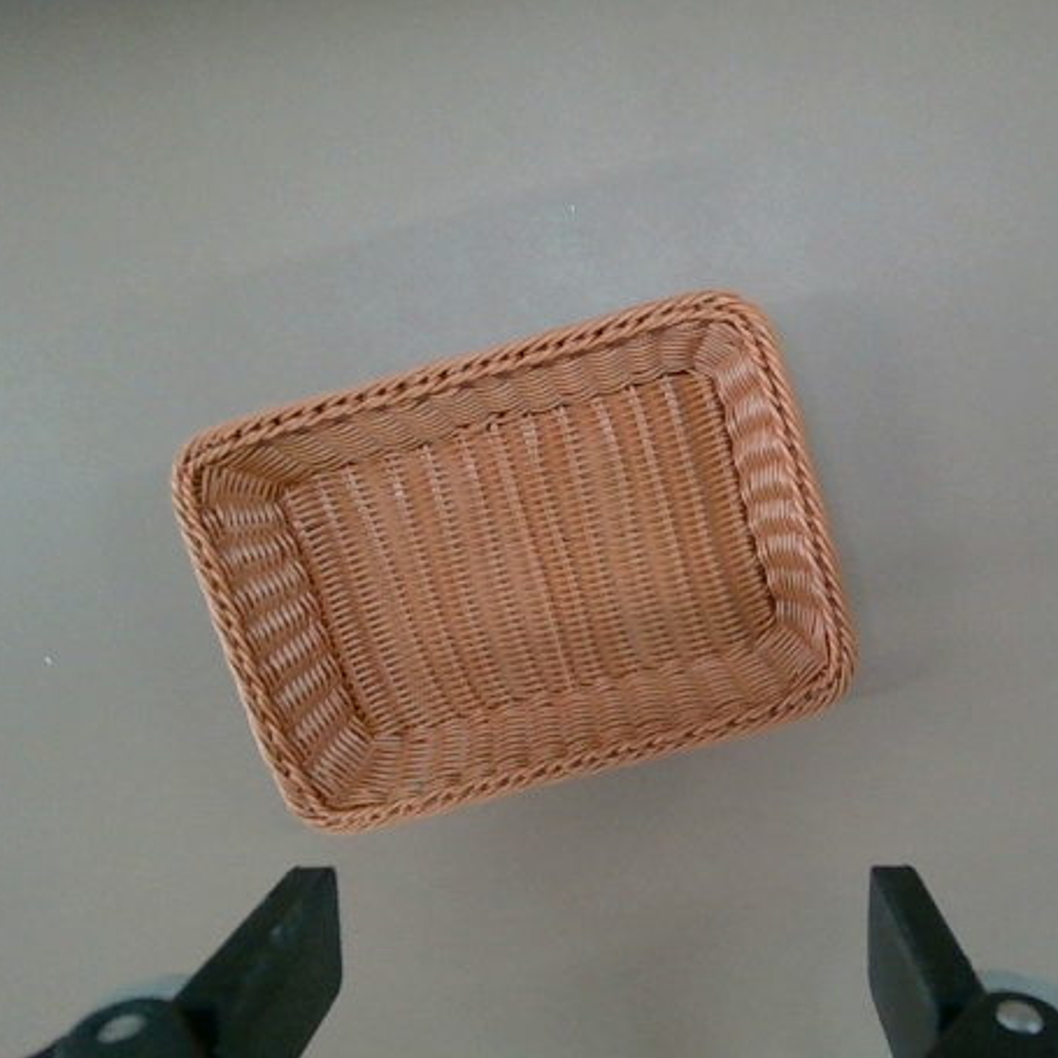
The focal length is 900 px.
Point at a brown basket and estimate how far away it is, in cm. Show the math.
Location: (529, 561)
Edges: (227, 649), (814, 485)
Apparent span = √((814 − 227)² + (649 − 485)²) = 609 px
True span ≈ 33.9 cm
Depth = focal length × true span ÷ apparent span = 900 × 33.9 ÷ 609 = 50.1 cm
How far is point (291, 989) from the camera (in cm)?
13.1
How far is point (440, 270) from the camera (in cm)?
53.2
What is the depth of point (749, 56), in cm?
51.5
